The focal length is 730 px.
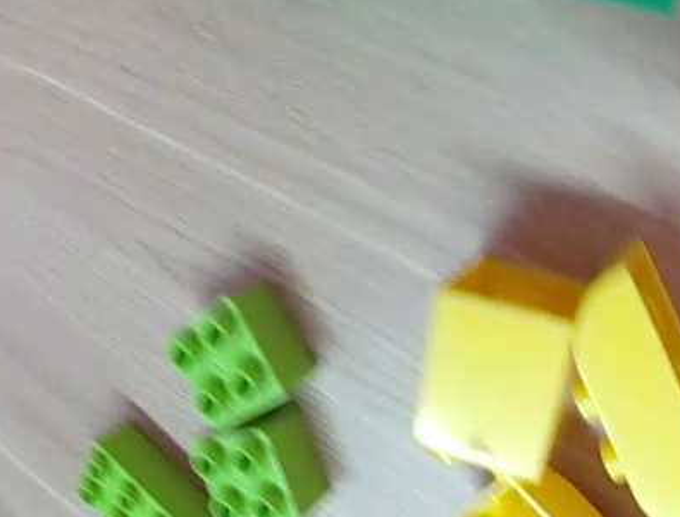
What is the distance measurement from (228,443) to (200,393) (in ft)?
0.062

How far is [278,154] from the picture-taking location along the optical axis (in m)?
0.203

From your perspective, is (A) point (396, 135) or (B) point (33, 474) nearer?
(A) point (396, 135)

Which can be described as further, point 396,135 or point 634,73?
point 396,135

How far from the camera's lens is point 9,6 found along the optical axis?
248 mm

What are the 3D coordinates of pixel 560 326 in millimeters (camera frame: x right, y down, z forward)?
(45, 14, 142)

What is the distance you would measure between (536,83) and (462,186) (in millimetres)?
32

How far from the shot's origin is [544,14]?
0.158m

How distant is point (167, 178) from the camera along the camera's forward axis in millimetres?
225

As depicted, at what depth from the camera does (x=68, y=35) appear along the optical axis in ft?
0.767

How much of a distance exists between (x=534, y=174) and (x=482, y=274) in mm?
28

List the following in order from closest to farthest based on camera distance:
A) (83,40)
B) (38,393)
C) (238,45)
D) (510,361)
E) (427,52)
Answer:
(510,361) → (427,52) → (238,45) → (83,40) → (38,393)

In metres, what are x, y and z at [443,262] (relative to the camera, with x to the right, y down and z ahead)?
(0.027, 0.001, 0.186)

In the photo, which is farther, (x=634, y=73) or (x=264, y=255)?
(x=264, y=255)

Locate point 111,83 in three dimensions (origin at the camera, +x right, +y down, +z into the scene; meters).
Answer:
(-0.076, -0.058, 0.228)

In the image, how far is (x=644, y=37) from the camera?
148 millimetres

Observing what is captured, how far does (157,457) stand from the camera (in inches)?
9.83

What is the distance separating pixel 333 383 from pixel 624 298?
100 mm

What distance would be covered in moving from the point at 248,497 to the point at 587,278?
0.391 feet

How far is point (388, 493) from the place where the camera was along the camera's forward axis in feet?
0.689

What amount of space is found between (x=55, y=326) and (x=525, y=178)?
19.2 cm

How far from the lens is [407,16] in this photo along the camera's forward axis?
175 millimetres

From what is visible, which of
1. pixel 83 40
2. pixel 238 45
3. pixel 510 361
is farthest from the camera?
pixel 83 40
